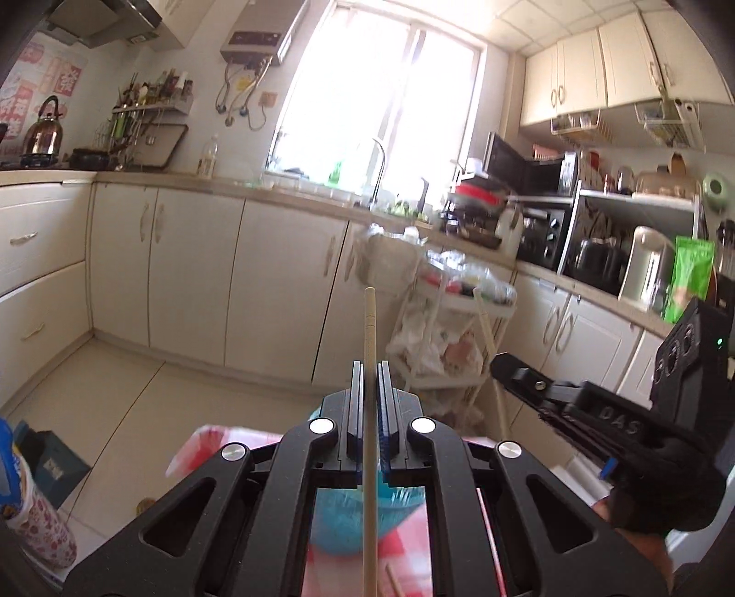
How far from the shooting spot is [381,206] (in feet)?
4.35

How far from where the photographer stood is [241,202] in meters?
0.86

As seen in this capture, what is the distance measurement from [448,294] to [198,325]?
91.6 cm

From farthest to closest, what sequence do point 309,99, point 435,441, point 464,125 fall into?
1. point 464,125
2. point 309,99
3. point 435,441

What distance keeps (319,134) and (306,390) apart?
1.33 metres

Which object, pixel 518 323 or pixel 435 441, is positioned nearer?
pixel 435 441

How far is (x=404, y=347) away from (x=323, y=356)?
36.5 cm

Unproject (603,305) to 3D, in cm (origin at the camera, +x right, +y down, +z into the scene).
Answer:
(74.6, 2.2, 65.5)

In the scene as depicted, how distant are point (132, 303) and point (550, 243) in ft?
6.07

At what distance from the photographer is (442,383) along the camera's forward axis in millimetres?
905

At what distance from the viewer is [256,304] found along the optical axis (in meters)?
0.99

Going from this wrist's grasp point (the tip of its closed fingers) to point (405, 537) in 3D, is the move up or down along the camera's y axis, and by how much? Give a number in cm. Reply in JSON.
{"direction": "down", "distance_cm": 26.6}

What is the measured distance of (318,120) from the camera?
53.57 inches

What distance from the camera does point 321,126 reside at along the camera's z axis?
1.38m

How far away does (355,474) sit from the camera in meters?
0.07

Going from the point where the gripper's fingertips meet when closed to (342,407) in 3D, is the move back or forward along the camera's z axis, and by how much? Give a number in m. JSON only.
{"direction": "back", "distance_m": 0.038}

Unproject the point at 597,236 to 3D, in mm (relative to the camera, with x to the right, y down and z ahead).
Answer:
(1144, -308, 1023)

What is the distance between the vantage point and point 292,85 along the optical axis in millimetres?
1198

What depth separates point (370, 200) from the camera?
1341mm

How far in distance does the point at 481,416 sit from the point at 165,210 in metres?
1.45

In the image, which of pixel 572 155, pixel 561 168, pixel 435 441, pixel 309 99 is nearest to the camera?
pixel 435 441

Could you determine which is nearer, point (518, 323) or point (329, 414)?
point (329, 414)

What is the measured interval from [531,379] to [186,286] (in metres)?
1.10

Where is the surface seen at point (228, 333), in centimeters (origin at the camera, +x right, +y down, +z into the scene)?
(-53.1, 13.5, 100.3)

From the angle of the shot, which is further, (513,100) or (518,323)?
(513,100)

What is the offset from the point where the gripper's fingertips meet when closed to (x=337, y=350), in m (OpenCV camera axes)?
(-0.110, 0.167, 0.965)

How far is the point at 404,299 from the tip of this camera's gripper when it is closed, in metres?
0.90
